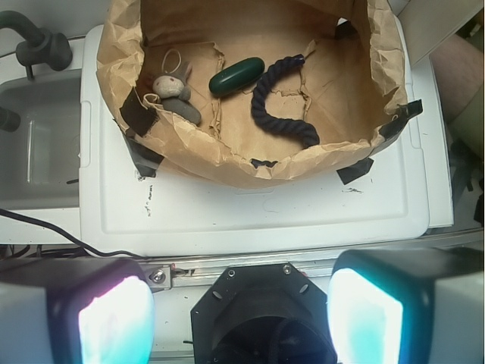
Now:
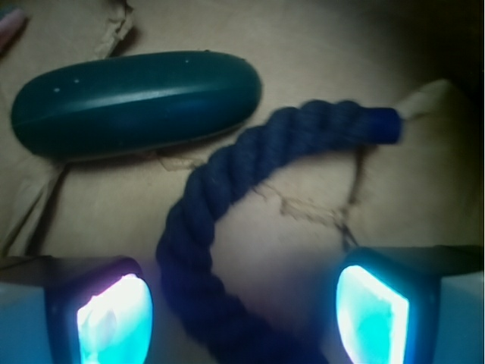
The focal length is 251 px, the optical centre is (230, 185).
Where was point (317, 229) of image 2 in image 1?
[294, 96]
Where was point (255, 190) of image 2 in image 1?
[271, 91]
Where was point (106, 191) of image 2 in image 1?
[232, 104]
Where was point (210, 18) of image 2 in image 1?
[242, 49]
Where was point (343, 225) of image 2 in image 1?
[301, 92]
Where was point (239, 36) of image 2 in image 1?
[252, 51]
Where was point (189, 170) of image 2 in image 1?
[252, 91]
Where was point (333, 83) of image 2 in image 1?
[284, 54]
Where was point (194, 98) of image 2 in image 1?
[249, 69]
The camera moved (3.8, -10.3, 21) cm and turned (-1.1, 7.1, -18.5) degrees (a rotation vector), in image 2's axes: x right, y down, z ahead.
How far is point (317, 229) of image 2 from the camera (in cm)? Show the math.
Same point in image 1: (294, 96)
Lens distortion: small
Without the rotation = (294, 96) rotated by (1.1, -7.1, 18.5) degrees = (287, 113)
Parallax in y = 113 - 229 = -116 px
Pixels from centre = 113 - 185 = -72 px
Depth = (focal length * move down - pixels from centre * move ahead) / parallax = (251 * (-10.3) - (-72) * 21) / (-116) = (-2585.3 - (-1512)) / (-116) = -1073.3 / (-116) = 9.3 cm
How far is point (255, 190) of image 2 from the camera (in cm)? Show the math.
Same point in image 1: (271, 91)
Lens distortion: small
Without the rotation = (271, 91) rotated by (1.1, -7.1, 18.5) degrees = (268, 100)
Parallax in y = 100 - 190 = -90 px
Pixels from centre = 100 - 185 = -85 px
Depth = (focal length * move down - pixels from centre * move ahead) / parallax = (251 * (-10.3) - (-85) * 21) / (-90) = (-2585.3 - (-1785)) / (-90) = -800.3 / (-90) = 8.9 cm
